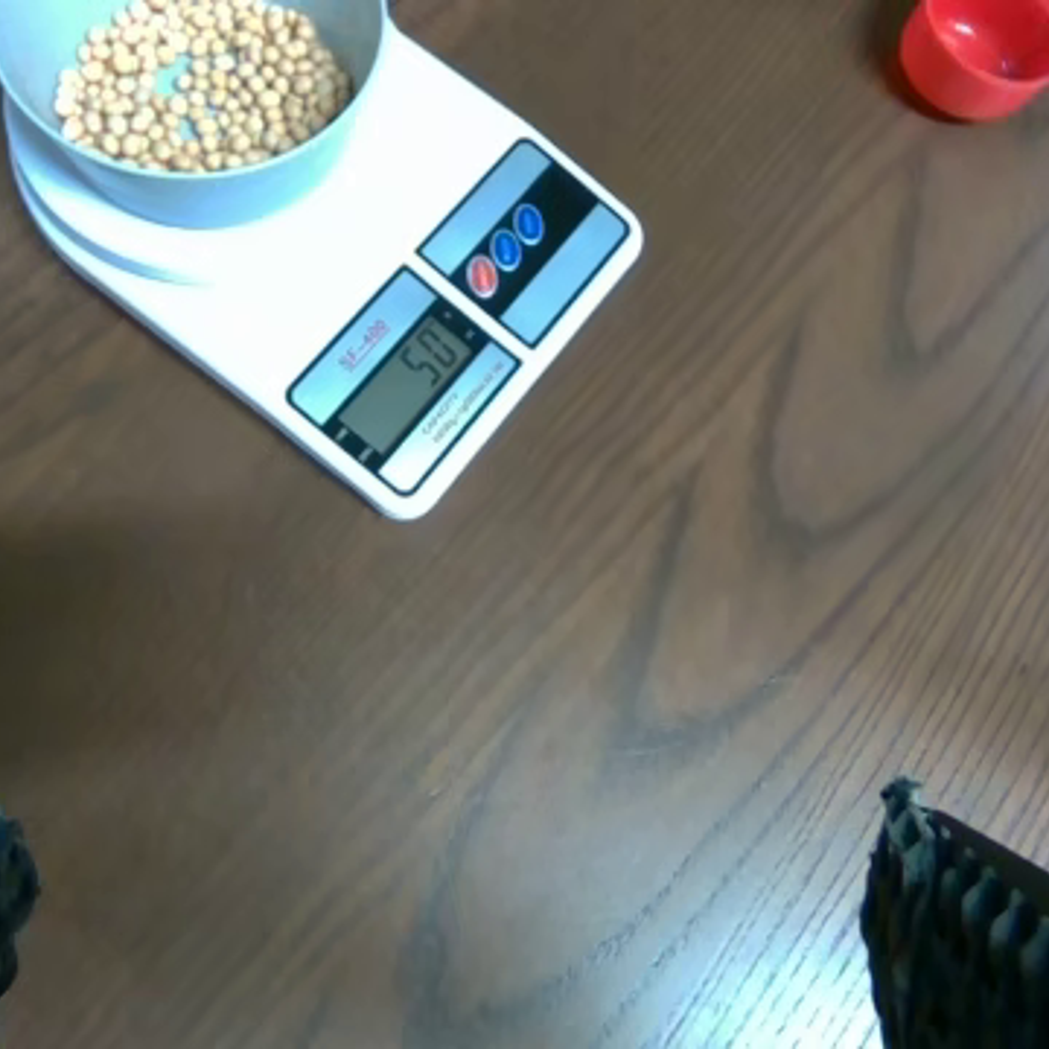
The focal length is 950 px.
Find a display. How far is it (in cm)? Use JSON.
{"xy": [432, 354], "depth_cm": 33.6}
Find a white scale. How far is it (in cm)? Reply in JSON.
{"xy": [321, 304], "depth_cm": 33.1}
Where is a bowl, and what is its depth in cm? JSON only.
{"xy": [225, 205], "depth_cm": 29.9}
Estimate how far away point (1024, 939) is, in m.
0.08
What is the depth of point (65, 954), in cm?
28.6
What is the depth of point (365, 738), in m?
0.31
